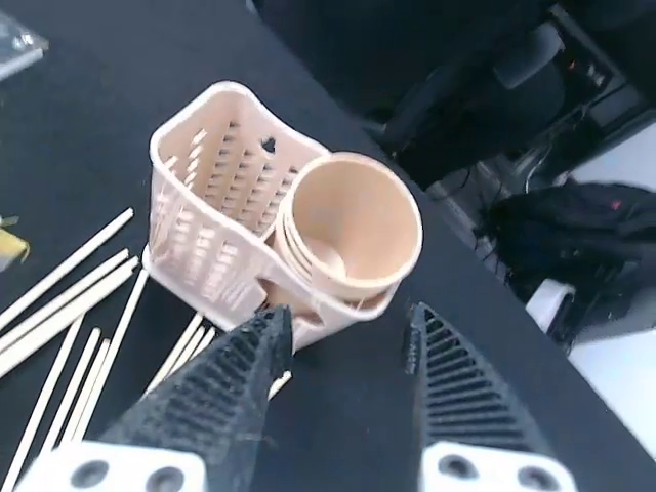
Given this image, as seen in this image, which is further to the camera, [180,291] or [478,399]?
[180,291]

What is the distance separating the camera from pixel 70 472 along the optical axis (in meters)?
0.071

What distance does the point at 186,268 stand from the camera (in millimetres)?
313

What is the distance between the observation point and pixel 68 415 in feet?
1.006

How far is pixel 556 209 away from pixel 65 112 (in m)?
1.233

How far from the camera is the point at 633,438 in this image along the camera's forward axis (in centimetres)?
47.0

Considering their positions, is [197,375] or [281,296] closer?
[197,375]

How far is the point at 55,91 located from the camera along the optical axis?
1.257 feet

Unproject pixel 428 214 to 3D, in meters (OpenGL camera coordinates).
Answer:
(0.110, 0.025, -0.478)

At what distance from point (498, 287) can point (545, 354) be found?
7.9 cm

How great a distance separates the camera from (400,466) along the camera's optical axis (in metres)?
0.375

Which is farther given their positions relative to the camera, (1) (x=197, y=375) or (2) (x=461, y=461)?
(1) (x=197, y=375)

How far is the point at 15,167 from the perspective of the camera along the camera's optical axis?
13.80 inches

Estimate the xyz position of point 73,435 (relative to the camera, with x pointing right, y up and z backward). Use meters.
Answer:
(-0.162, -0.128, -0.304)

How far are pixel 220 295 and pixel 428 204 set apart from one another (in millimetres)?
254

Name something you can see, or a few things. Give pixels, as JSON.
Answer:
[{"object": "basket", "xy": [205, 196]}]

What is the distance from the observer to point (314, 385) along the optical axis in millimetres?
373

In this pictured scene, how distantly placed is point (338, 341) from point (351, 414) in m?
0.058
